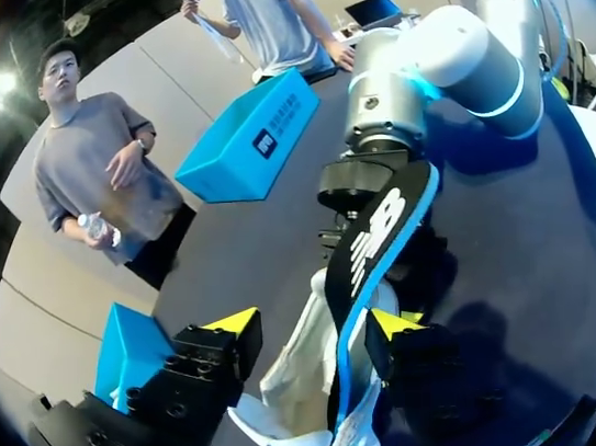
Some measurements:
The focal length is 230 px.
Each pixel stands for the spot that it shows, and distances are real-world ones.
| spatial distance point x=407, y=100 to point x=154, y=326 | 72 centimeters |
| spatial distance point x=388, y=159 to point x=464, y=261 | 15 centimeters |
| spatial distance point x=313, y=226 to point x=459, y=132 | 29 centimeters |
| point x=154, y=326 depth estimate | 50 centimeters |
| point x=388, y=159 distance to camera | 19 centimeters |
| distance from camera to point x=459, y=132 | 29 centimeters |
